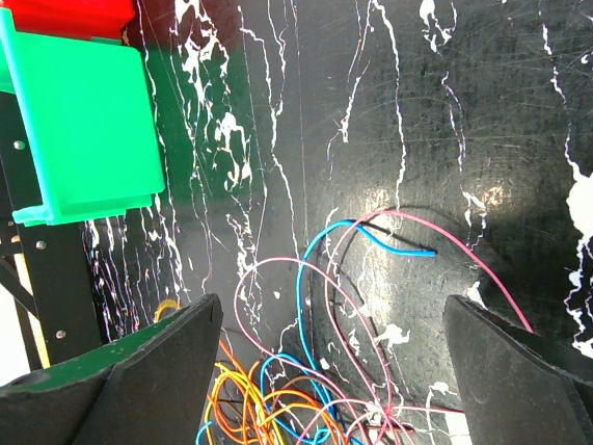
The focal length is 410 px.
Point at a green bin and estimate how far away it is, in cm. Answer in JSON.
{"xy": [79, 89], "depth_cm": 25.6}
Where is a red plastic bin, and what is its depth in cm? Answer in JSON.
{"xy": [79, 17], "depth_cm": 26.4}
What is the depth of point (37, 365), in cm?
63.2
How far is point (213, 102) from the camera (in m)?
0.243
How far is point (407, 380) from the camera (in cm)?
18.5
